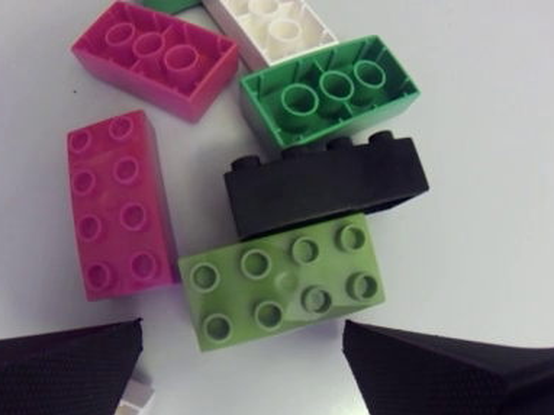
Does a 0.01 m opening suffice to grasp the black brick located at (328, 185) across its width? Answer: no
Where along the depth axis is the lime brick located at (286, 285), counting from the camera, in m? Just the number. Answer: 0.101
